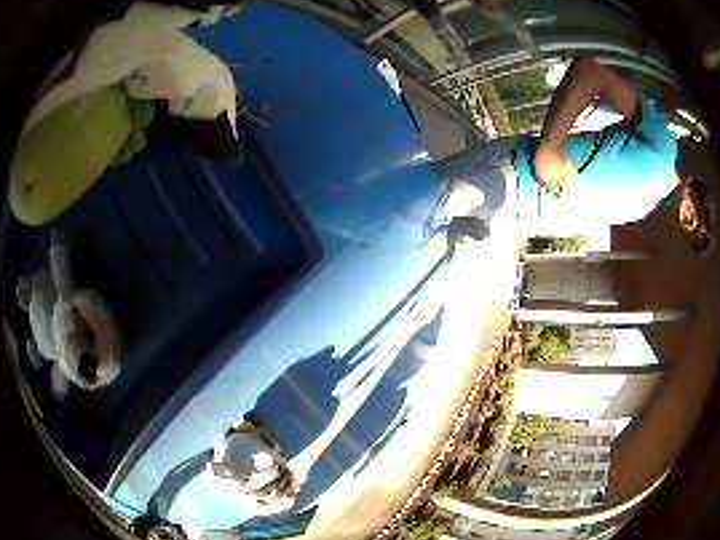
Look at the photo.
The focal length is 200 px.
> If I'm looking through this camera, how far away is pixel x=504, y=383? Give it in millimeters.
4397
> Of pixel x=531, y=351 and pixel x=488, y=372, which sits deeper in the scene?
pixel x=531, y=351
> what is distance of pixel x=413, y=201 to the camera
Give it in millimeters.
442
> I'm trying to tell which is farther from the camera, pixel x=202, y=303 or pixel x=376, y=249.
pixel x=376, y=249
